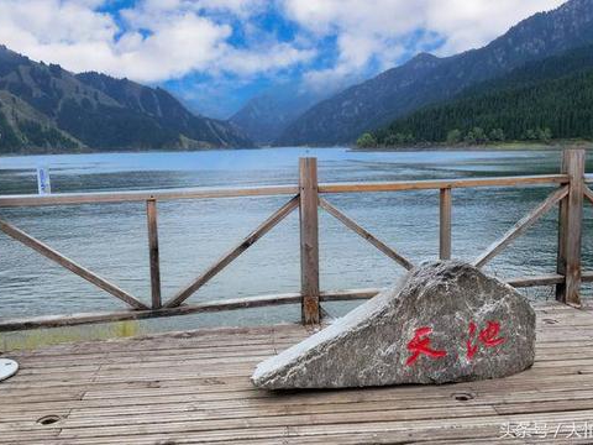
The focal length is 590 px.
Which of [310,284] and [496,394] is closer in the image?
[496,394]

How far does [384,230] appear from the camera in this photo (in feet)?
90.2

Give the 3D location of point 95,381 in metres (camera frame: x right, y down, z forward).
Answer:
(-1.54, 1.22, 4.56)

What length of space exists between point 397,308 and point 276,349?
4.81 ft

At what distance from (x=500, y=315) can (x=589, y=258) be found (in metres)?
18.6

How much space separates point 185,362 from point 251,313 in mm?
8571

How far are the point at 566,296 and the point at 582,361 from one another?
80.9 inches

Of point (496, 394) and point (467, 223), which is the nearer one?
point (496, 394)

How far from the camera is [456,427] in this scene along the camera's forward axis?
3674 millimetres

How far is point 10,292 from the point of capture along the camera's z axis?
58.1ft

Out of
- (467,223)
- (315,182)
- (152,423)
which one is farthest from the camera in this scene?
(467,223)

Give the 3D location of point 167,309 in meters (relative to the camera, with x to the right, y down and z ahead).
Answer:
(-1.27, 0.86, 5.85)

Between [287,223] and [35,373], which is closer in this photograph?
[35,373]

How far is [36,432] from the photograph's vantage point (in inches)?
147

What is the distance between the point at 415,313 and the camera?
4236mm

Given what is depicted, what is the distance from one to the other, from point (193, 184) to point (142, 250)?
30.5 m

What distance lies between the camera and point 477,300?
4.36 metres

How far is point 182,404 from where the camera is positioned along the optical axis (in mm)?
4068

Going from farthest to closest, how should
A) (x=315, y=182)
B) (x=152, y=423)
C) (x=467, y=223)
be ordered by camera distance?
(x=467, y=223), (x=315, y=182), (x=152, y=423)

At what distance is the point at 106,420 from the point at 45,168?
8.22 feet

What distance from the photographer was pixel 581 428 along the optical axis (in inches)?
142

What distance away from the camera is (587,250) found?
22117 mm

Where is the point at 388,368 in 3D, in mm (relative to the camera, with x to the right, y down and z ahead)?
(655, 1041, 4209)
